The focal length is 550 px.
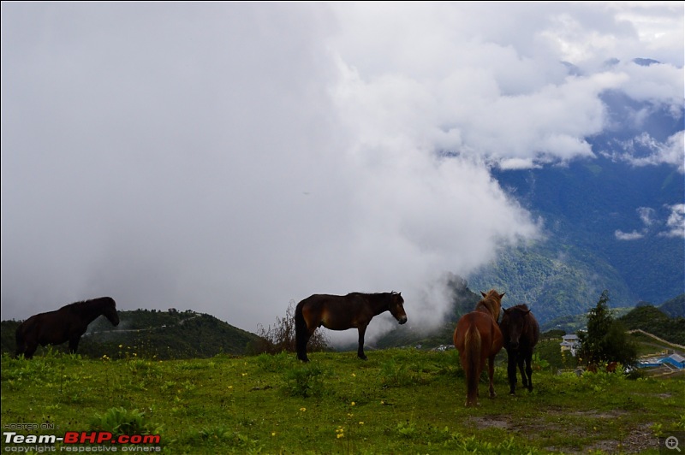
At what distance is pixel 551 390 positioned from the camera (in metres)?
15.5

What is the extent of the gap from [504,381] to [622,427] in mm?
4669

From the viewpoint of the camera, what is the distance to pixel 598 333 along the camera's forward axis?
40.3 metres

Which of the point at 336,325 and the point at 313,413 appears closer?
the point at 313,413

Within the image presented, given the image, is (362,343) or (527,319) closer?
(527,319)

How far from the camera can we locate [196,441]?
380 inches

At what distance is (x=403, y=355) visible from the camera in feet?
69.3

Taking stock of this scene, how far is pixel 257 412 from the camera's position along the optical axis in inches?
498

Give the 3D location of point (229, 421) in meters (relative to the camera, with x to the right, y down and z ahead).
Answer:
(-2.39, 4.09, 11.58)

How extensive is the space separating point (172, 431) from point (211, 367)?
825 cm

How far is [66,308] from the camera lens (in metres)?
19.3

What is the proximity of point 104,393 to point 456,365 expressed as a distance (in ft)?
32.4

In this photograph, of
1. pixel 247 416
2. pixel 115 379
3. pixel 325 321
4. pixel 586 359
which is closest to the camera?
pixel 247 416

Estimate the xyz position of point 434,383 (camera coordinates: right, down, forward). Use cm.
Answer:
(269, 457, 1608)

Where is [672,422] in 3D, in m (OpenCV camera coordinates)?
(7.29, 4.32, 12.14)

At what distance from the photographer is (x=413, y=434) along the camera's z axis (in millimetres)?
10875

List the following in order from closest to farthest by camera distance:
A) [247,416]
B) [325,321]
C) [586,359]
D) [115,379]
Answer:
[247,416] < [115,379] < [325,321] < [586,359]

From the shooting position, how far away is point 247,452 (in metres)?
9.25

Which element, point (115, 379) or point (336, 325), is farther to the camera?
point (336, 325)

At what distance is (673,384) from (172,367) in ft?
52.7

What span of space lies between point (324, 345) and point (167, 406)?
14.1 m

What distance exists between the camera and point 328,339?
90.0 feet

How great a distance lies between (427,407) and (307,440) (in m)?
4.13
